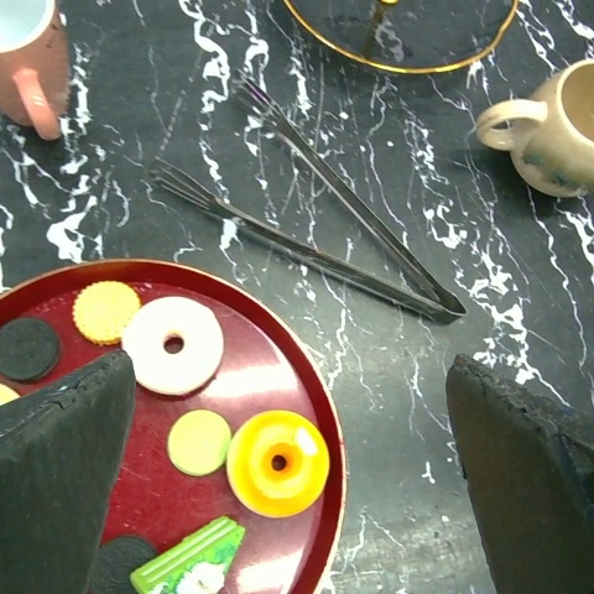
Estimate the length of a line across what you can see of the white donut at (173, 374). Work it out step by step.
True size ~ 6.9 cm
Opposite edges: (154, 299), (194, 389)
Size in pixels = sqrt((194 - 154)**2 + (389 - 299)**2) = 98 px
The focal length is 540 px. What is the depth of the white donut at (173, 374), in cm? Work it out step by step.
Distance = focal length * true size / size in pixels = 540 * 6.9 / 98 = 38.0 cm
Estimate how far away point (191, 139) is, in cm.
45.3
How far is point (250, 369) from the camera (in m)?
0.401
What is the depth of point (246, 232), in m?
0.438
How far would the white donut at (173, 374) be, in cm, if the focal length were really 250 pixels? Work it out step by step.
Distance = focal length * true size / size in pixels = 250 * 6.9 / 98 = 17.6 cm
